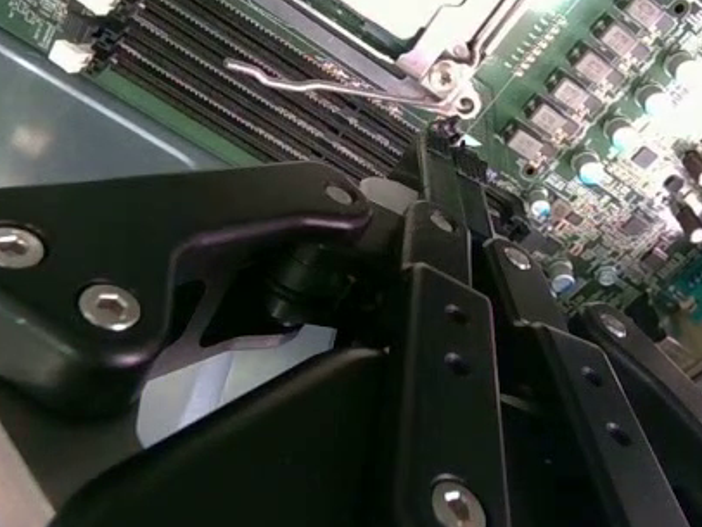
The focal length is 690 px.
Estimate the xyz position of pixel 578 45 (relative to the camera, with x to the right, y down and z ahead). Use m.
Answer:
(0.068, -0.065, 0.197)

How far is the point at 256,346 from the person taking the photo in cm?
11.2

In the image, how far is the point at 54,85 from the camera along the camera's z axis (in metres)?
0.21

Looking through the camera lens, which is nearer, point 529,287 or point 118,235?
point 118,235

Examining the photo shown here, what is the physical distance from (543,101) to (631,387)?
0.12m

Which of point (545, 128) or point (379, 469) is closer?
point (379, 469)

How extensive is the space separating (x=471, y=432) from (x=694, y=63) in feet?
0.53

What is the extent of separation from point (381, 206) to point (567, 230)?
127 millimetres

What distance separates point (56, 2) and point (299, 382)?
0.566ft

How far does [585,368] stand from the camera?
0.318ft

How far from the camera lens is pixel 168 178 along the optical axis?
0.320 feet

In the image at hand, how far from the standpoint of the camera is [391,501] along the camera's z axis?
2.59 inches

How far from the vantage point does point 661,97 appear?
0.20 meters

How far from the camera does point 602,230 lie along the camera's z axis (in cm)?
23.4

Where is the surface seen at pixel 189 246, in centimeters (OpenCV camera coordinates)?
(-2.0, -0.2, 8.8)

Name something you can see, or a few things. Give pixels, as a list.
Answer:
- thin wire lever (303, 87)

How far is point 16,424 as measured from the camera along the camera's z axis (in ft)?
0.23

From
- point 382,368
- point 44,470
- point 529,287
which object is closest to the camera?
point 44,470
